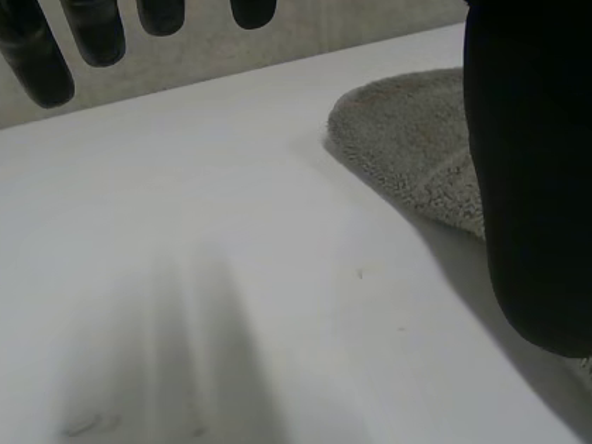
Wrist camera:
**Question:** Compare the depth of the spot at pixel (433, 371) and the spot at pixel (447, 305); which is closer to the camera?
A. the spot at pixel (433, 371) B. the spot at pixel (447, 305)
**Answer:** A

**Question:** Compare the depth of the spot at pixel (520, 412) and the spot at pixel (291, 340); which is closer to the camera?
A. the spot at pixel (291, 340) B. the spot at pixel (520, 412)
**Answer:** B

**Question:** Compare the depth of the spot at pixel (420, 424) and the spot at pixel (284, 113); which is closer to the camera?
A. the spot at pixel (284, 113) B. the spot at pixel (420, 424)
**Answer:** B

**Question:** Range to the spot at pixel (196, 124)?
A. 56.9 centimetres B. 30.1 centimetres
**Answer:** A

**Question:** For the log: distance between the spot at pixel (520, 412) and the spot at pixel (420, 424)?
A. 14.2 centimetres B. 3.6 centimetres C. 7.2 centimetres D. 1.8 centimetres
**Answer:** B

